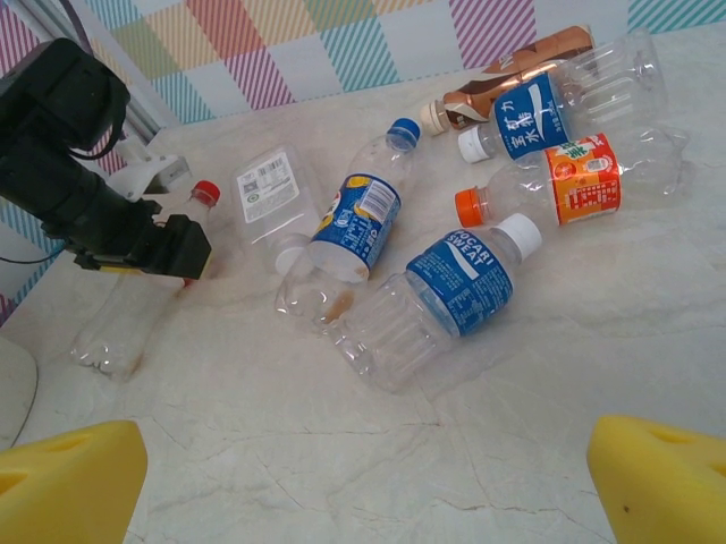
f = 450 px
(1) To bring the blue-labelled bottle at (608, 87) to the orange cap at (470, 210), is the motion to the right or to the left in the image?
Solution: Left
(2) So in this shot, is the brown bottle at (465, 107) right or left of the blue-labelled bottle at (608, 87)?
Solution: Left
(3) On the screen, to get to the orange cap at (470, 210), which vertical direction does the brown bottle at (465, 107) need to take?
Solution: Down
(4) To get the blue-labelled bottle at (608, 87) to the orange cap at (470, 210), which way does it have to go in the frame: down or up?
Solution: Down
